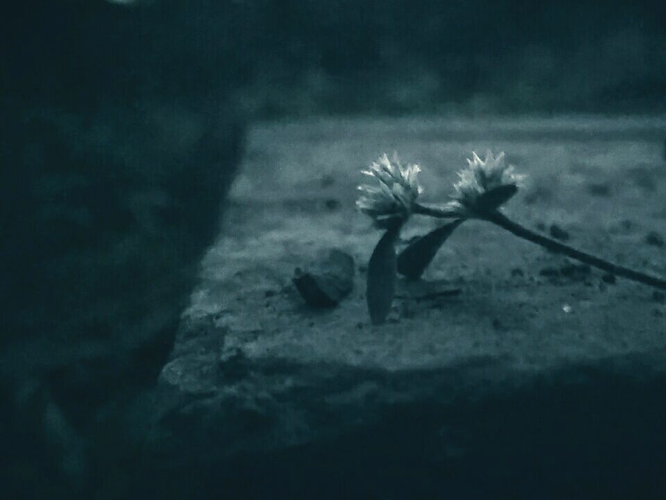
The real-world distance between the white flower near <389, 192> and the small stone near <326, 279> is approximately 2.0 cm.
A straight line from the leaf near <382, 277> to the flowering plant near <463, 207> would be 2.0 cm long.
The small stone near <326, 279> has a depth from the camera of 15.9 cm.
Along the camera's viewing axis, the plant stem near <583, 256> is 16.0 cm out.
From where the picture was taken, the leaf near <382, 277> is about 14.7 cm away.
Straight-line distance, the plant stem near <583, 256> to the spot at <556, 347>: 2.2 cm.
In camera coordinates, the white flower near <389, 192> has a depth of 15.3 cm.
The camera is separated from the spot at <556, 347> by 14.5 cm.
